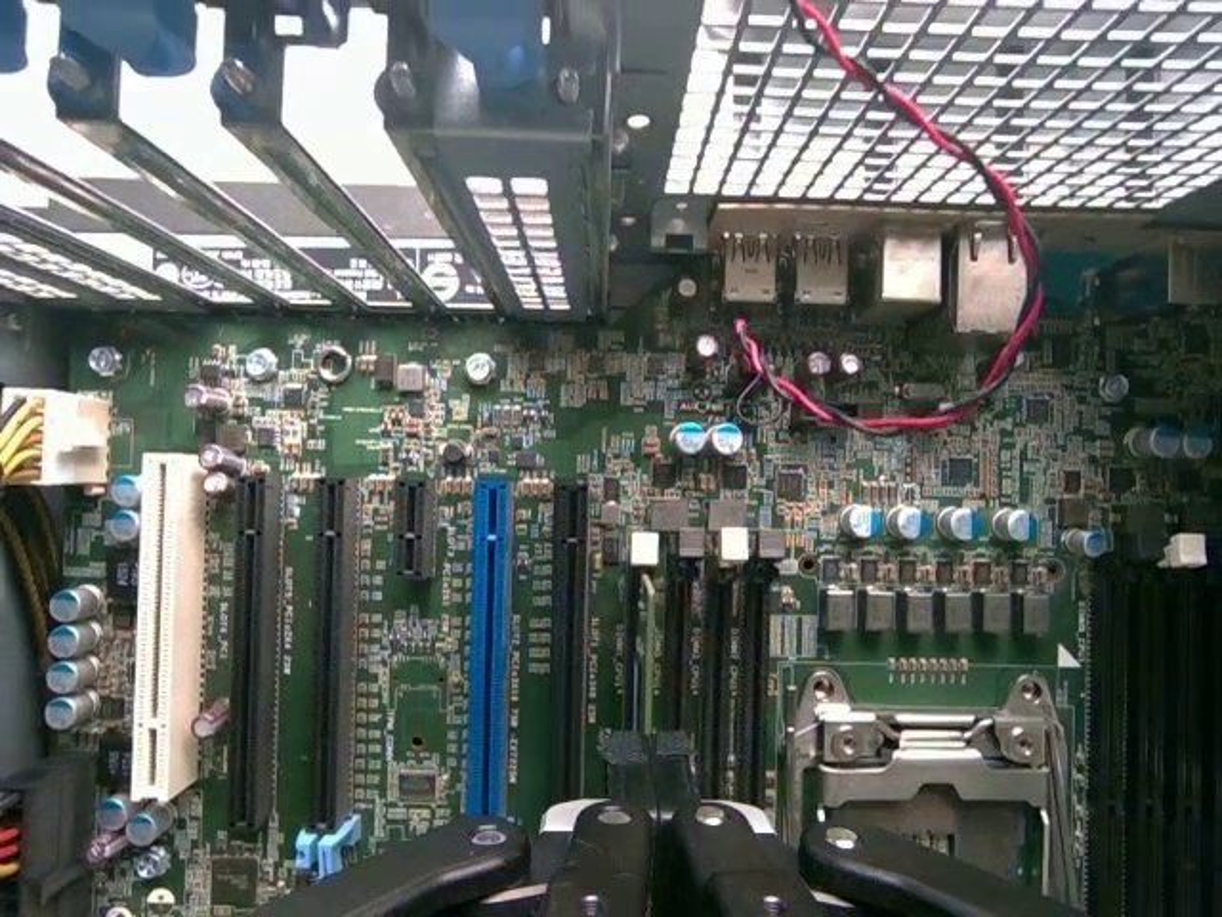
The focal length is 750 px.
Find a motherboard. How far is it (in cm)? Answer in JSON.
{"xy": [405, 558], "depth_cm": 19.4}
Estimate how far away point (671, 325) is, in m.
0.203
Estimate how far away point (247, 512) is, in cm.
19.2
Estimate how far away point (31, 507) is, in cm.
19.0
